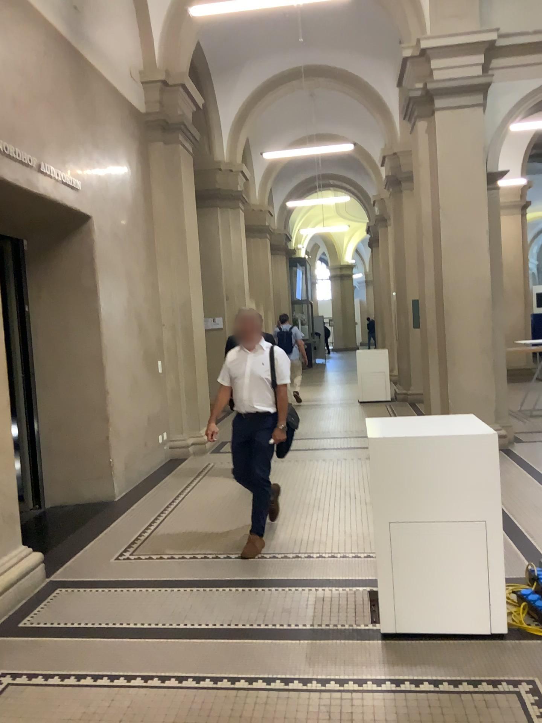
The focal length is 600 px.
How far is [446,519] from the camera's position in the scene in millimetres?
2887

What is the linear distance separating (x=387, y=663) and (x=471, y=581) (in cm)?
56

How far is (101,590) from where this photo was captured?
3709mm

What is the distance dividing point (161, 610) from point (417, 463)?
1.69 metres

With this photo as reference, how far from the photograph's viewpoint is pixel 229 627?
314 cm

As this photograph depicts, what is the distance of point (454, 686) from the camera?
2547mm

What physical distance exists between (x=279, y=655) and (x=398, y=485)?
0.98 meters

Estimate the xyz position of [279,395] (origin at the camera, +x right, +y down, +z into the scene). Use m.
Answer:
(0.07, 0.30, 4.34)

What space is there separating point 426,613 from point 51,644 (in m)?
1.89

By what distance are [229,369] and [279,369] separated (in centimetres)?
39

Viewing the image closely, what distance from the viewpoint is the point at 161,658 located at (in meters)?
2.88

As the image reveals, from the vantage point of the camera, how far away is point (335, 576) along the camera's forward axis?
371 cm

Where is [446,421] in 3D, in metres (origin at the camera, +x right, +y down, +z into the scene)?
(0.94, 0.36, 3.21)

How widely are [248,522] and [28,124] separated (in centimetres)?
341

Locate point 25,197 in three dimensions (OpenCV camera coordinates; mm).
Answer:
(-1837, -1171, 4527)

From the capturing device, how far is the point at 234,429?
4.44 m

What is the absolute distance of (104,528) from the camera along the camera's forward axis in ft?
16.0

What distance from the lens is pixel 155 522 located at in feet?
16.2
